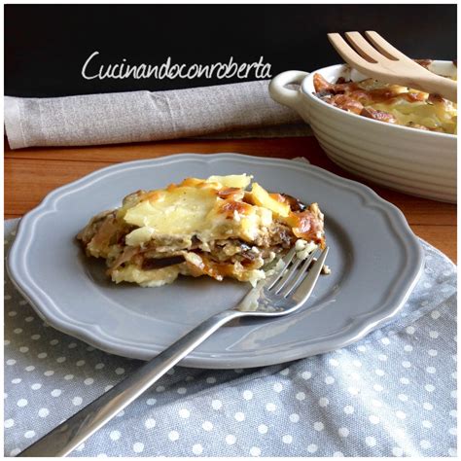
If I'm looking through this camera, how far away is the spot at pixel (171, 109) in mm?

809

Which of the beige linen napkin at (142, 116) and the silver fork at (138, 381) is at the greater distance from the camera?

beige linen napkin

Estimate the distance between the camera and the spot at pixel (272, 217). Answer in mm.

591

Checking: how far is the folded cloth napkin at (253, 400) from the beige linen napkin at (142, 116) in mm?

366

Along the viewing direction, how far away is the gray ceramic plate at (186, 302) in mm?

544

